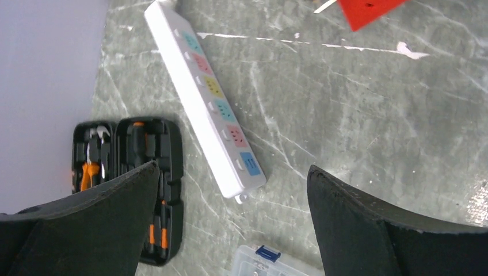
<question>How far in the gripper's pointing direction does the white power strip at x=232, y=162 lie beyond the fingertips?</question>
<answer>Approximately 8.4cm.</answer>
